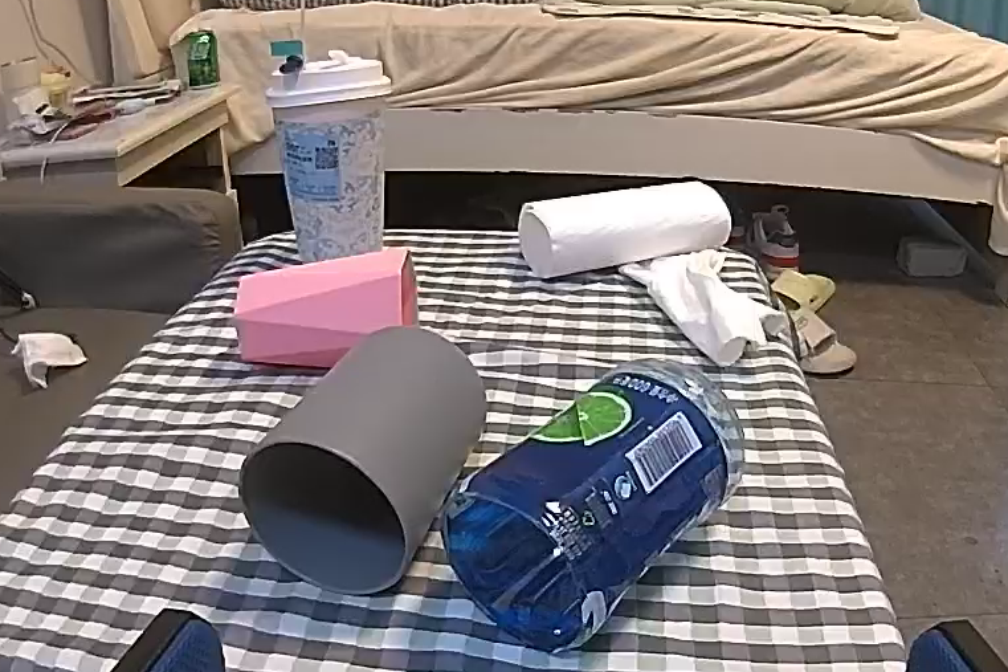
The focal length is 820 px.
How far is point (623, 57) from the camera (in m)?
1.56
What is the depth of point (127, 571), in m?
0.30
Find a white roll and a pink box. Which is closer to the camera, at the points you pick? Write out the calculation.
White roll: pixel (596, 231), depth: about 54.4 cm
Pink box: pixel (302, 314), depth: about 41.6 cm
Comparison: 41.6 < 54.4
Closer to the camera: pink box
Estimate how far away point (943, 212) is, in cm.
213.6
